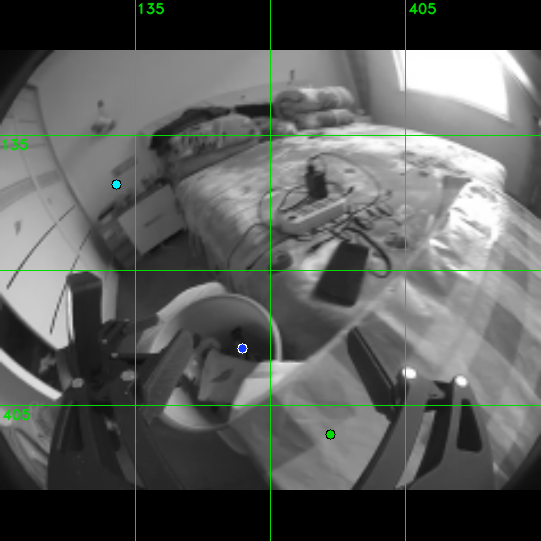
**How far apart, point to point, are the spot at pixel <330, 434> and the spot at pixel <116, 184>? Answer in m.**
Approx. 2.176 m

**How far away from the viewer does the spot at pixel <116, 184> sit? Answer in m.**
Approx. 1.389 m

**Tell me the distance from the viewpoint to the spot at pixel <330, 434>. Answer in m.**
Approx. 0.114 m

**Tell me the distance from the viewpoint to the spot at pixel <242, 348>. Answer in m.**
Approx. 0.371 m

